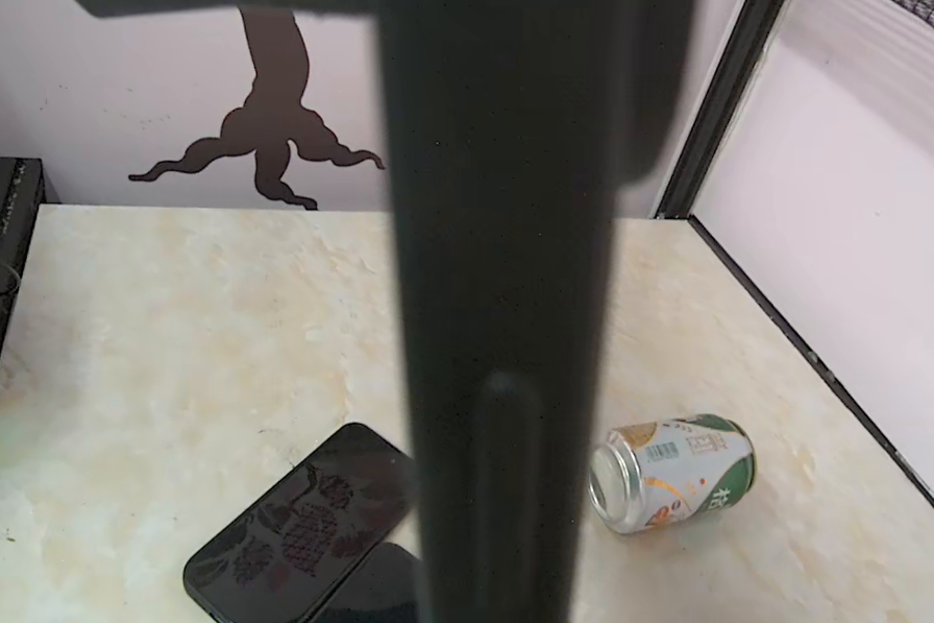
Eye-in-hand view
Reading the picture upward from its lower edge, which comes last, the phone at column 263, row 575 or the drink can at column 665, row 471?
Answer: the drink can
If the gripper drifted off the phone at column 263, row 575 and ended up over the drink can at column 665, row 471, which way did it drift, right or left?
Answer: right
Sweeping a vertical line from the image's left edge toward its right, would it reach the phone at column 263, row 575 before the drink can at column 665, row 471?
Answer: yes
